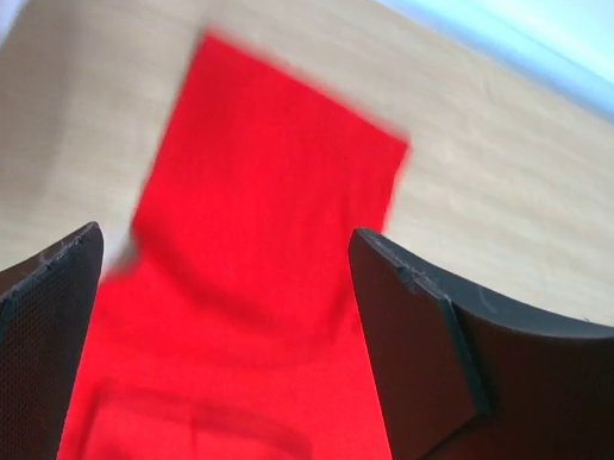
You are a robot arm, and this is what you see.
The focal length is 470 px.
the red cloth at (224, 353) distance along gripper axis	2.4 cm
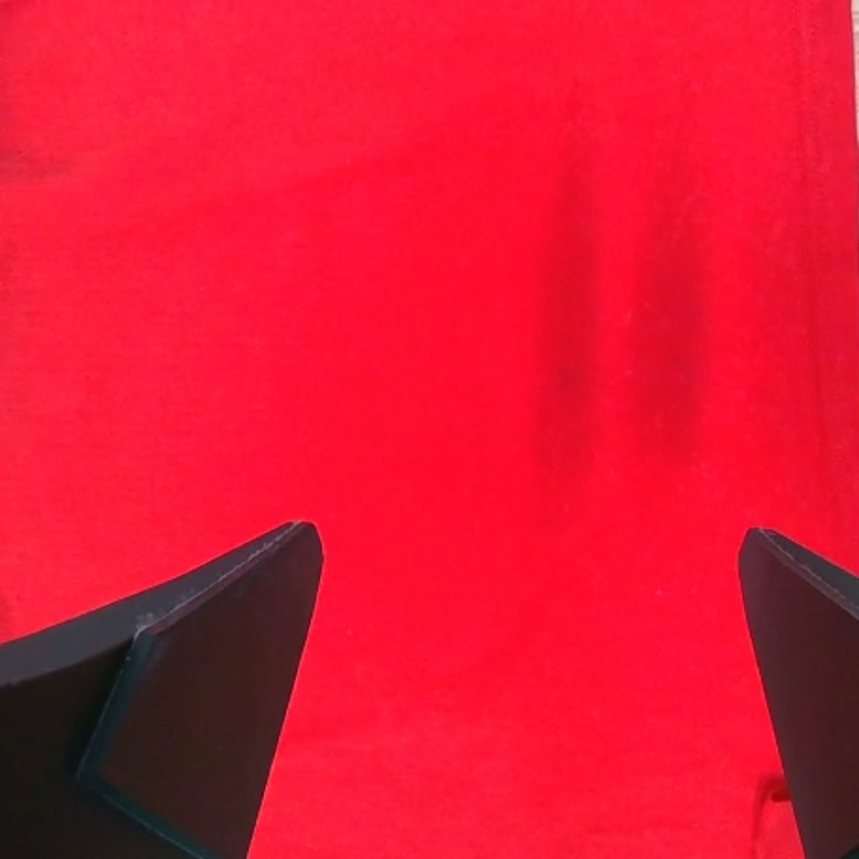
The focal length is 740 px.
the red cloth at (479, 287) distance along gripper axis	15.8 cm
